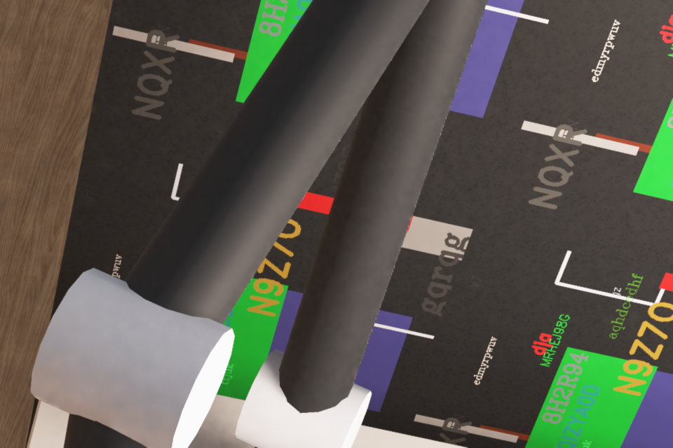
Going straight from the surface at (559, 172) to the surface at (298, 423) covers 1.1 ft.
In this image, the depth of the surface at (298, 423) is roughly 4.5 ft.
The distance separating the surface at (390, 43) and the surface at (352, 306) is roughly 1.1 ft.
